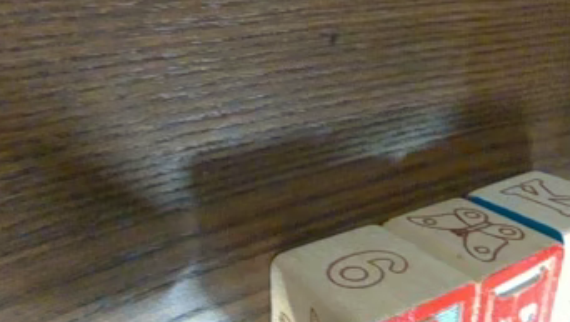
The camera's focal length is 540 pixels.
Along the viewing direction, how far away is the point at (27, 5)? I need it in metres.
0.078
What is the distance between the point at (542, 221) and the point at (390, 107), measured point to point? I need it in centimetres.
4.6
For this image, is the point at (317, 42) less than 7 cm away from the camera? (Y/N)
N.
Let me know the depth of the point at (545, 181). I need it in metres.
0.145
